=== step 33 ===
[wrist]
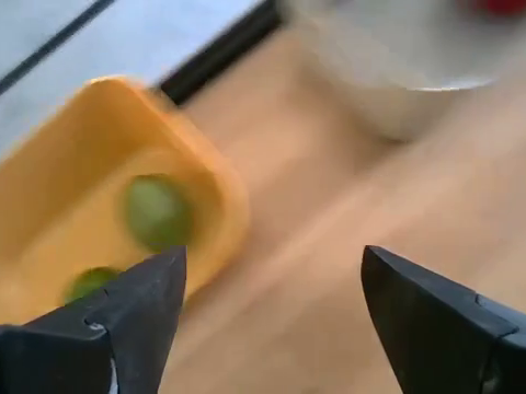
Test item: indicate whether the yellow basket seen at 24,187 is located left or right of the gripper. Left
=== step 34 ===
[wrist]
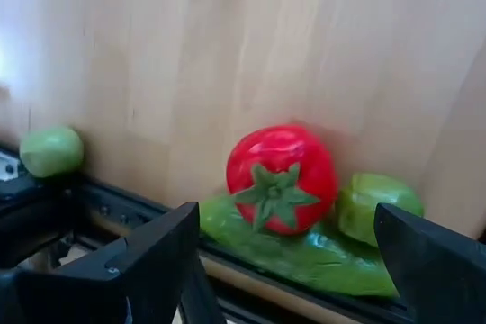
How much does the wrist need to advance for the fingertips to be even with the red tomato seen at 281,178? Approximately 61 millimetres
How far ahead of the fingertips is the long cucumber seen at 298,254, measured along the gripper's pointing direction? Approximately 67 millimetres
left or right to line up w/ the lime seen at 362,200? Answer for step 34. Right
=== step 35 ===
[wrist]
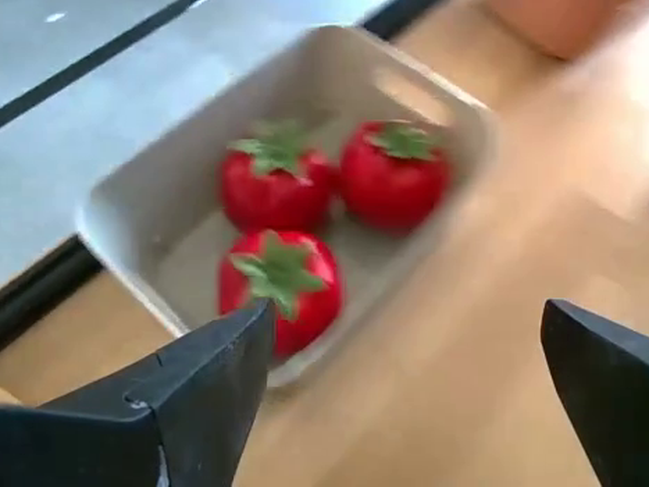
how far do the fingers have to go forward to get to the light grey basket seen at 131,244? Approximately 160 millimetres
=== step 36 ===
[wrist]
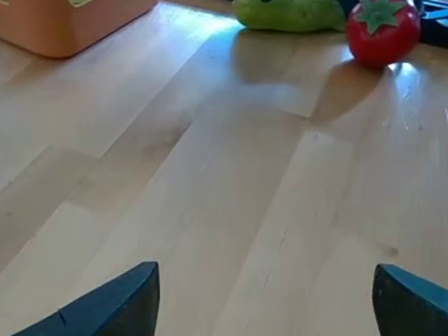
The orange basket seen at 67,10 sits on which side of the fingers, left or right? Left
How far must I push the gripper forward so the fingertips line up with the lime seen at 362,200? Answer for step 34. Approximately 62 millimetres
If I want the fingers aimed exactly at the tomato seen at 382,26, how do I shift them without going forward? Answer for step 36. Right 142 millimetres; up 92 millimetres
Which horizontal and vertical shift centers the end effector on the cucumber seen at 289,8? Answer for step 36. Right 63 millimetres; up 116 millimetres
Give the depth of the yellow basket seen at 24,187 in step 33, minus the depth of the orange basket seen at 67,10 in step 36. -115 millimetres
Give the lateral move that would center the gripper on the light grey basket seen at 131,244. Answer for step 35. Left 157 millimetres
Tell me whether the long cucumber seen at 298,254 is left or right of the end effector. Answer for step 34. Right
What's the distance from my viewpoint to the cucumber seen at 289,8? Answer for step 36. Approximately 456 millimetres
